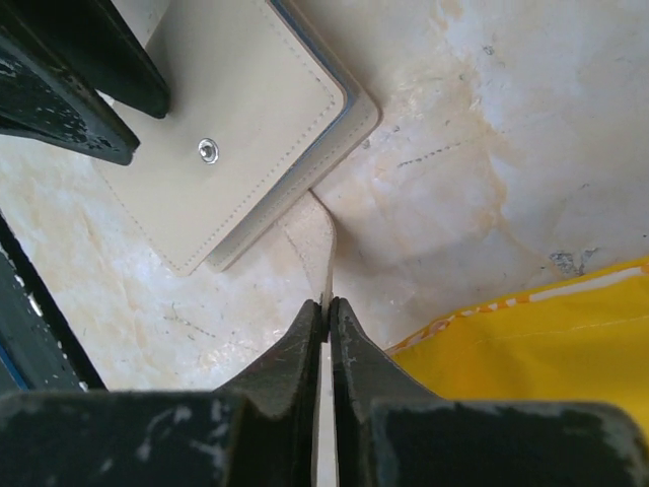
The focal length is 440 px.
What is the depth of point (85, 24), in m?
0.129
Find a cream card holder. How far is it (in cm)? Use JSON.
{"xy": [272, 114], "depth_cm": 13.8}
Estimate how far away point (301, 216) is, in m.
0.169
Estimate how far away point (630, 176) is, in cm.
12.2
